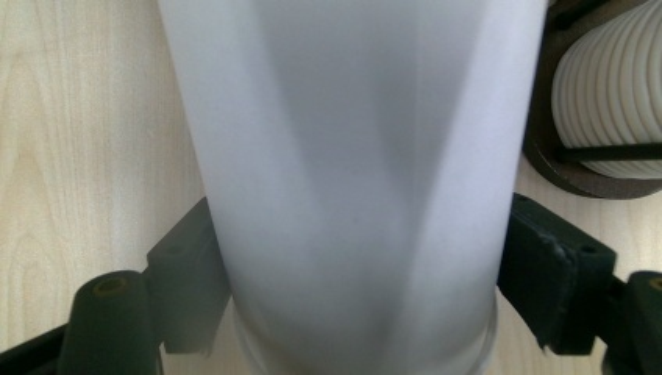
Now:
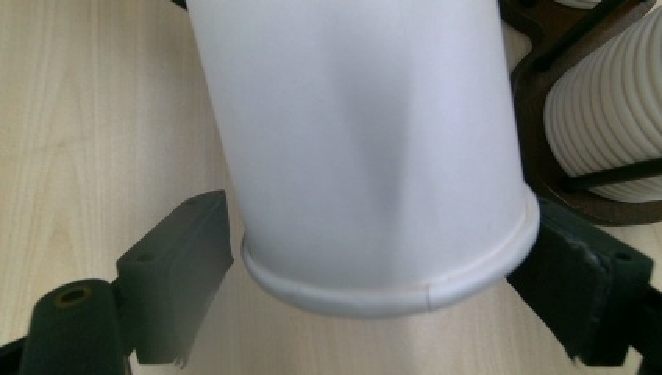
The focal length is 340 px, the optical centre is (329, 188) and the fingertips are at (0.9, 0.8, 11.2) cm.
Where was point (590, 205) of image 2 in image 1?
[578, 177]
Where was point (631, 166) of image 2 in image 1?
[631, 146]
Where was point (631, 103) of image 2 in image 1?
[651, 83]
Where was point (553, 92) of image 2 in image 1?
[569, 56]
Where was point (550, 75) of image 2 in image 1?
[569, 35]
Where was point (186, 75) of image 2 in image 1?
out of view
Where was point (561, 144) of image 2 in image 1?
[564, 113]
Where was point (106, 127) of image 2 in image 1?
[73, 40]
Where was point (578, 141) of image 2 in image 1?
[583, 113]
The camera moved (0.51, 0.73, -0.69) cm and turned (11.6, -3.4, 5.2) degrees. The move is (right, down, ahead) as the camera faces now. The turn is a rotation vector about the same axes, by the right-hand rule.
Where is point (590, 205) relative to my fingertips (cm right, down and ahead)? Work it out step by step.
In image 1: (578, 177)
Lens distortion: small
Without the rotation = (578, 177) rotated by (-11.6, 3.4, -5.2) degrees = (614, 222)
Shift in x = 614 - 590 = 24 px
Pixels from centre = 614 - 329 = 285 px
Depth = (focal length · move right - pixels from centre · move ahead) / shift = (340 · 0.51 - 285 · (-0.69)) / 24 = (173.4 - (-196.65)) / 24 = 370.05 / 24 = 15.4 cm
Right of the camera ≈ 12.0 cm
Down from the camera ≈ 0.8 cm
Offset = (right, down, depth) - fingertips = (12.0, 0.8, 15.4) - (0.9, 0.8, 11.2) = (11.1, 0.0, 4.2) cm
Between the fingers? no
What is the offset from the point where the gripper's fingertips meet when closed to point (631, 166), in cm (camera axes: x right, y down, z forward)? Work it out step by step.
In image 1: (631, 146)
Lens distortion: small
Without the rotation = (631, 146) rotated by (-11.6, 3.4, -5.2) degrees = (663, 185)
Shift in x = 663 - 631 = 32 px
Pixels from centre = 663 - 329 = 334 px
Depth = (focal length · move right - pixels from centre · move ahead) / shift = (340 · 0.51 - 334 · (-0.69)) / 32 = (173.4 - (-230.46)) / 32 = 403.86 / 32 = 12.6 cm
Right of the camera = (x - centre x) · depth / focal length = (631 - 329) · 12.6 / 340 = 11.2 cm
Down from the camera = (y - centre y) · depth / focal length = (166 - 188) · 12.6 / 340 = -0.8 cm
Offset = (right, down, depth) - fingertips = (11.2, -0.8, 12.6) - (0.9, 0.8, 11.2) = (10.3, -1.6, 1.4) cm
Between the fingers? no
